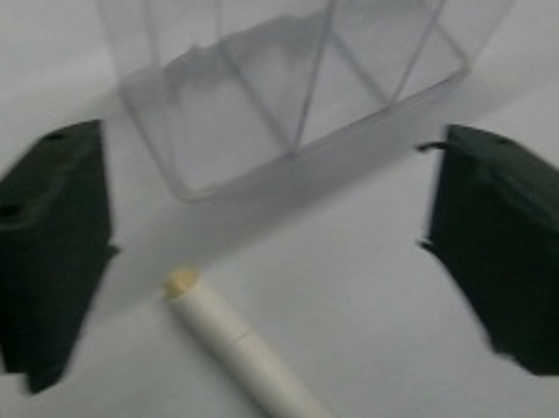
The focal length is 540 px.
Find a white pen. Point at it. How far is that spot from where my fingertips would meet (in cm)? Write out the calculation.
Where the fingertips would meet: at (260, 188), depth ~ 10.8 cm
White pen: at (274, 391), depth ~ 15.3 cm
Forward = object depth - fingertip depth = 15.3 - 10.8 = 4.5 cm
Right of the fingertips ~ 0.6 cm
Down from the fingertips ~ 5.6 cm
Straight-line distance = sqrt(forward**2 + right**2 + down**2) = sqrt(4.5**2 + 0.6**2 + 5.6**2) = 7.2 cm
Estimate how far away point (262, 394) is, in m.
0.153
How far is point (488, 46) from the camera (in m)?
0.214
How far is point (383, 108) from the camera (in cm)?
19.9
